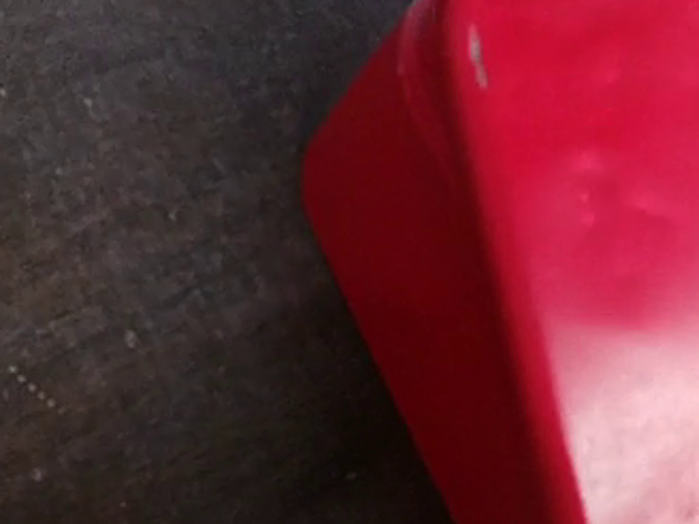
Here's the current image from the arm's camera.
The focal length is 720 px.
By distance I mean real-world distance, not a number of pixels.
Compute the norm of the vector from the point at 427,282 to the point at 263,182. 53 millimeters
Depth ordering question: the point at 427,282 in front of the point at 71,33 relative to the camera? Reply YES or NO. YES
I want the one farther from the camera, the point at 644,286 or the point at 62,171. the point at 62,171
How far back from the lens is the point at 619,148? 85 millimeters
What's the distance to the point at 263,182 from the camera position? 145 millimeters
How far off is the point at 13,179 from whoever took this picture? 129 millimeters
